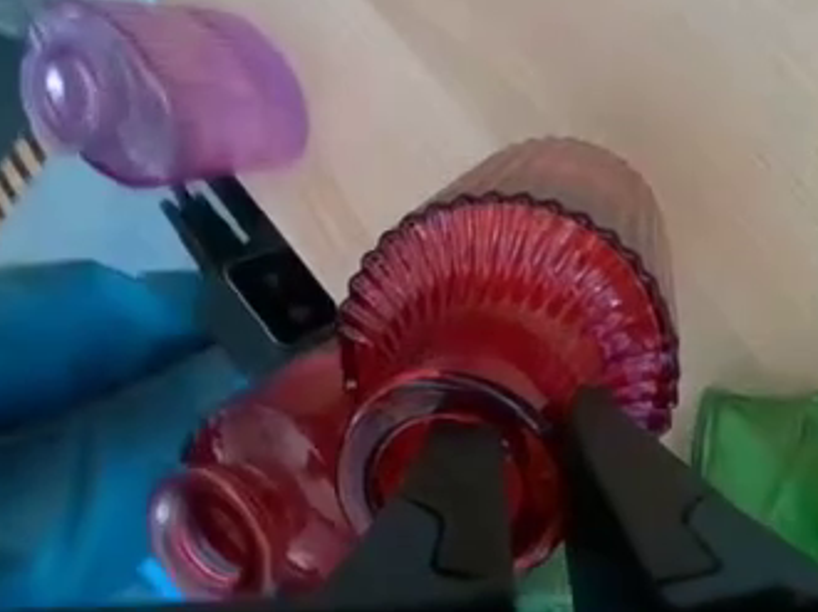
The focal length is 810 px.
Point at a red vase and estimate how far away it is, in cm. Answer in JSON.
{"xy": [506, 310], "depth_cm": 11.7}
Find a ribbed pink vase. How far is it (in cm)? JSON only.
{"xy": [159, 87], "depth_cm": 23.1}
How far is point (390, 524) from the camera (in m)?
0.070
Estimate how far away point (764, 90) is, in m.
0.225
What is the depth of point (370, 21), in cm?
27.0
